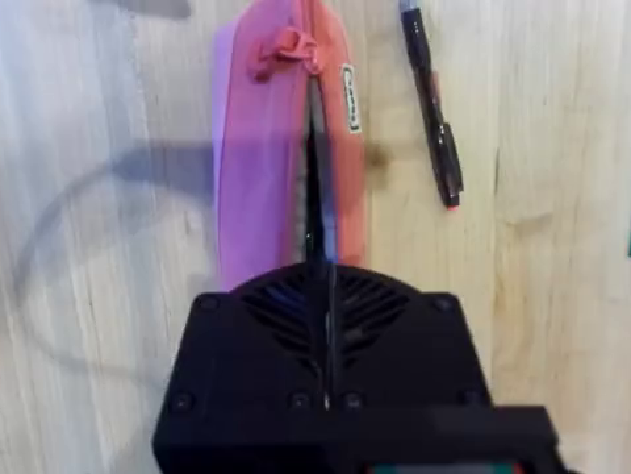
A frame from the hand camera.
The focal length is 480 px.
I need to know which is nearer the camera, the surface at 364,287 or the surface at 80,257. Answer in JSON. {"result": "surface at 364,287"}
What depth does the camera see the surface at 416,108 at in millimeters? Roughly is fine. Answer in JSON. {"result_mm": 312}
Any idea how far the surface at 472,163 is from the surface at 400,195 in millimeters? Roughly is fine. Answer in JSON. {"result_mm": 55}
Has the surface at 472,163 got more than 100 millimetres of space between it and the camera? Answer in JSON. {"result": true}
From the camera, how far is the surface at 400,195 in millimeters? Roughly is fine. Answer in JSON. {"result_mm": 323}
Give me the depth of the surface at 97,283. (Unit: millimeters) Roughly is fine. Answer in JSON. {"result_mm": 302}
